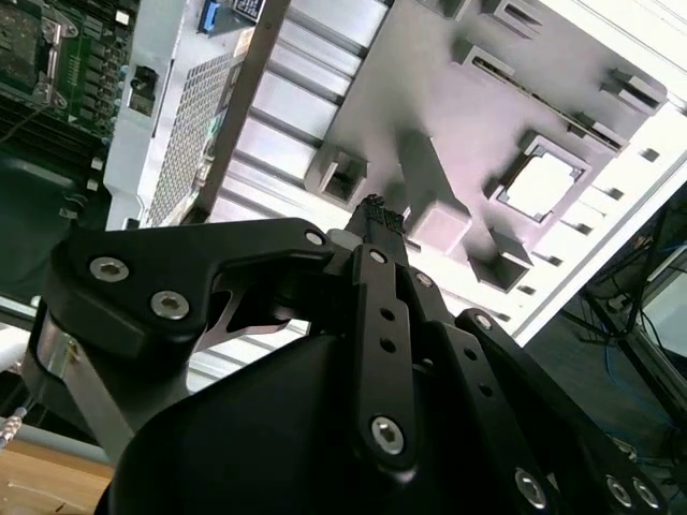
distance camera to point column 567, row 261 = 41.1 cm.
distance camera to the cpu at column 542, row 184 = 34.7 cm.
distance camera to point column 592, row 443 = 8.7 cm.
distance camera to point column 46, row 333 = 7.7 cm.
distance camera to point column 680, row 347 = 137.6 cm.
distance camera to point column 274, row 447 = 6.1 cm.
